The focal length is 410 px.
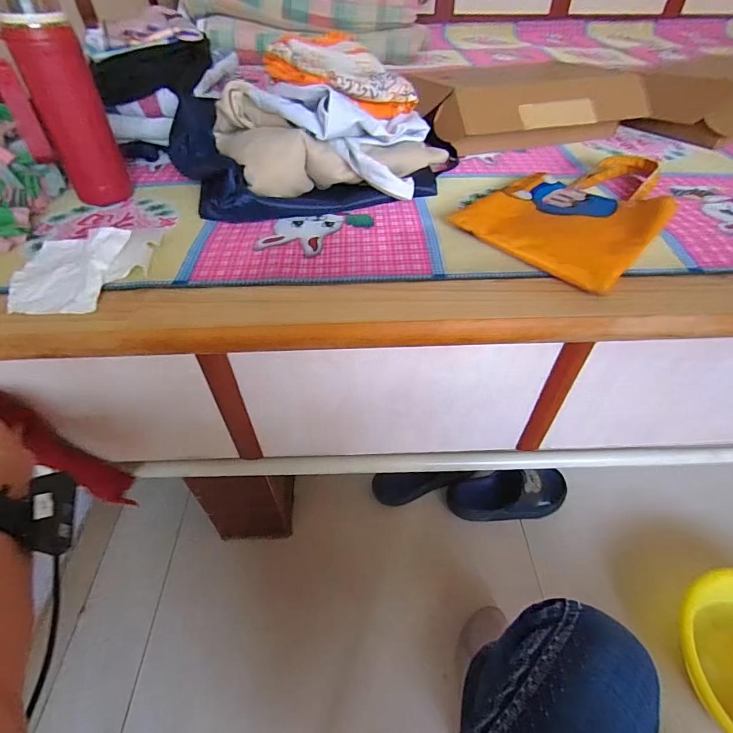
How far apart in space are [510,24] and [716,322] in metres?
1.807

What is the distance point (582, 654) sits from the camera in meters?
0.385

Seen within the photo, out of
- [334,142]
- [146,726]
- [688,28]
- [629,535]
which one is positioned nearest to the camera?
[334,142]

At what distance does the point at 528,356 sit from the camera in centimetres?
49.4

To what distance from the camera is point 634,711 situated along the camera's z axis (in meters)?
0.362

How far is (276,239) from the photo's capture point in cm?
52.1

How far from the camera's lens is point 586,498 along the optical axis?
970 millimetres

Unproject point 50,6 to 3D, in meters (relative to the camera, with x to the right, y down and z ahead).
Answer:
(-0.374, -0.426, 0.486)

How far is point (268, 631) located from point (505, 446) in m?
0.590

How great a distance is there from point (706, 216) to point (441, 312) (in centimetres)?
43.2

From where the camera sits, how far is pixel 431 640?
0.792 m

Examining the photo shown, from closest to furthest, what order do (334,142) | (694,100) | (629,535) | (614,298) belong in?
(614,298) < (334,142) < (694,100) < (629,535)

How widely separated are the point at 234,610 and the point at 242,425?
0.493 metres

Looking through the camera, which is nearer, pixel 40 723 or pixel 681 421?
pixel 681 421

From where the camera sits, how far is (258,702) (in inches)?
28.79

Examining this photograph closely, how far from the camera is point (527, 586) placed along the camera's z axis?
34.35 inches

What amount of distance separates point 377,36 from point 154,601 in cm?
164.7

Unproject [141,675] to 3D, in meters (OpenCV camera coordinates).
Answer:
(-0.419, 0.574, 0.764)

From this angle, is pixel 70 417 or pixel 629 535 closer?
pixel 70 417

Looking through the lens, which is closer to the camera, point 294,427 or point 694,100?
point 294,427

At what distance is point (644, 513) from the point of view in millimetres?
950

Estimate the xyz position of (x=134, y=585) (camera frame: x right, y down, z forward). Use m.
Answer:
(-0.497, 0.468, 0.879)

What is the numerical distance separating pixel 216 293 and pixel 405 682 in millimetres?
772
